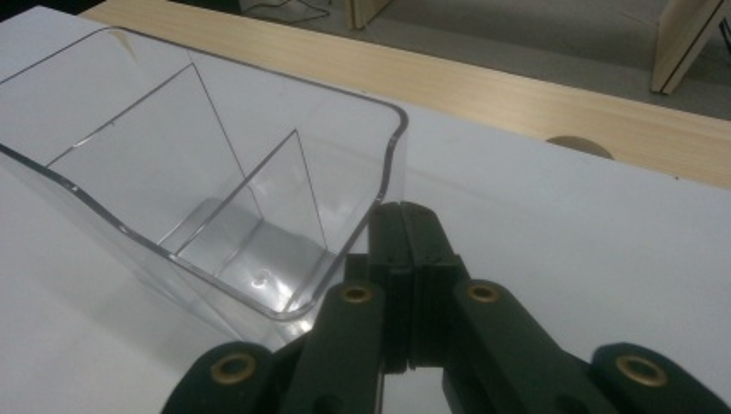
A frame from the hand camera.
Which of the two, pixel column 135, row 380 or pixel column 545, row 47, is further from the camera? pixel column 545, row 47
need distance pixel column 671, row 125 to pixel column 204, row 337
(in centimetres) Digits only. 33.4
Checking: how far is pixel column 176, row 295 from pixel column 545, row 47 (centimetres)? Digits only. 175.4
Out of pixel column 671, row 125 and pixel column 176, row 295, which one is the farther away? pixel column 671, row 125
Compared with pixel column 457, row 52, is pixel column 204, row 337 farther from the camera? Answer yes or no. no
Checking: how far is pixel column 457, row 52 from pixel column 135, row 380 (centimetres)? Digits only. 163.5
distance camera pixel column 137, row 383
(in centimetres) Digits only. 15.9
